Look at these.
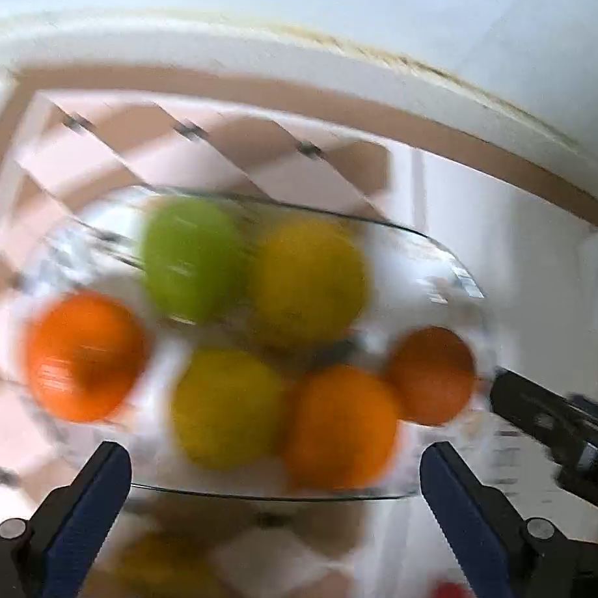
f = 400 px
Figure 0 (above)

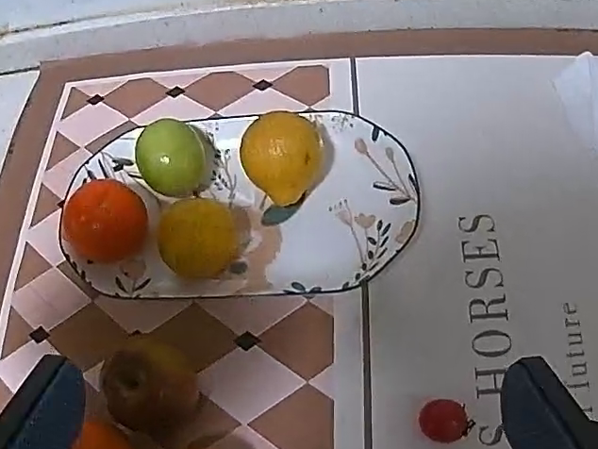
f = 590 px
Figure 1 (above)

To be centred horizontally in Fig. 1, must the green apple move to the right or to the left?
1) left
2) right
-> 2
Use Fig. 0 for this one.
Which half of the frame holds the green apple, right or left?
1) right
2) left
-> 2
